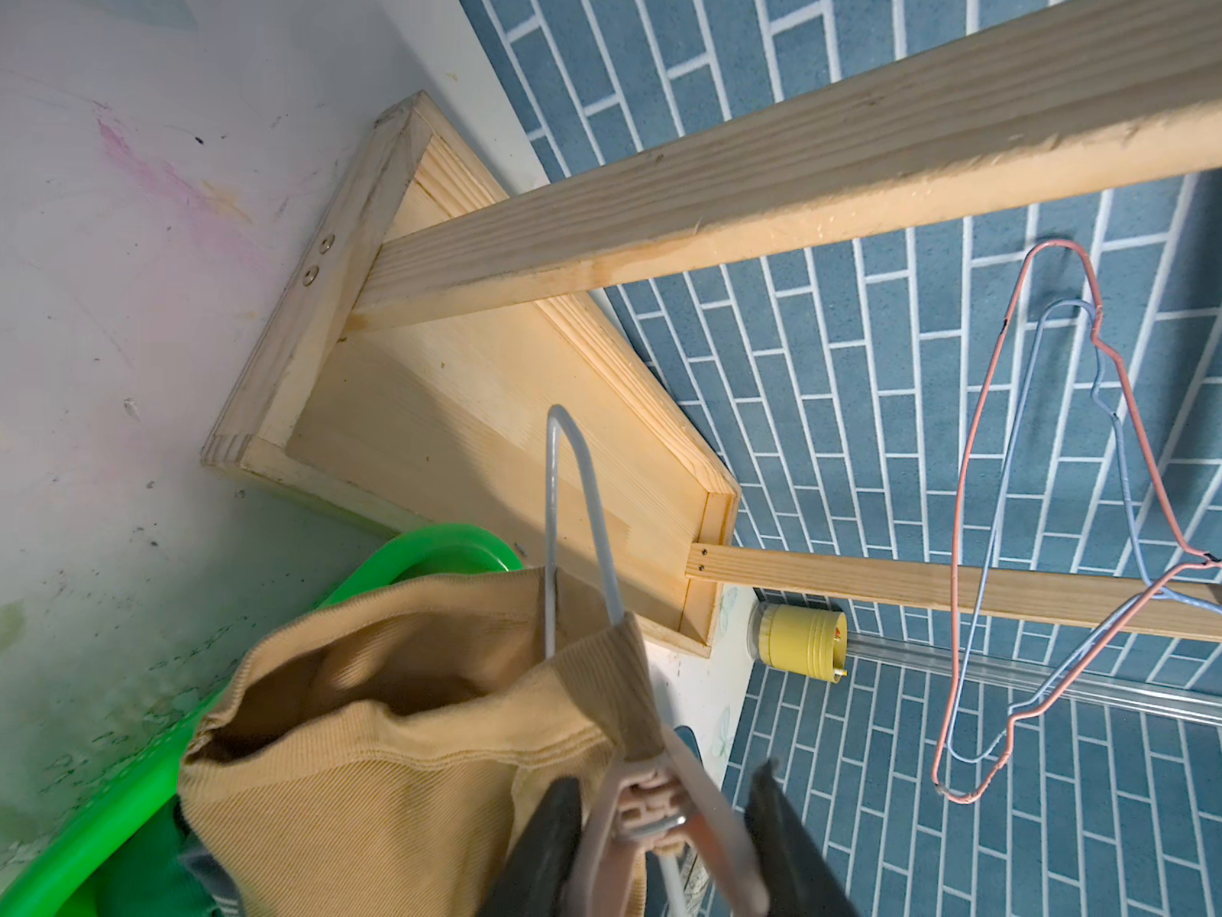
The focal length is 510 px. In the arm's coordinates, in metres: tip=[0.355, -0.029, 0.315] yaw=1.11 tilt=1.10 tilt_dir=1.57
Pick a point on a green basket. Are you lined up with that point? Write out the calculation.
Green basket: pixel (442, 549)
Going straight down, the gripper lands at: (662, 783)
Error right in the image ≈ 0.111 m (as if seen from straight overhead; perspective puts the point's pixel left of the landing spot)
Error up in the image ≈ 0.007 m
Image right, in the arm's axes = (cos(yaw), sin(yaw)) = (cos(1.11), sin(1.11)) = (0.445, 0.896)
Image up, in the arm's axes = (-sin(yaw), cos(yaw)) = (-0.896, 0.445)
Move = error right × image right + error up × image up = 0.111 × (0.445, 0.896) + 0.007 × (-0.896, 0.445) = (0.043, 0.103) m
New position = tip + move = (0.355, -0.029) + (0.043, 0.103) = (0.398, 0.074) m
Length of the move = √(0.043² + 0.103²) = 0.112 m
Lined up (within 0.02 m)? 0.112 ≥ 0.02, so no
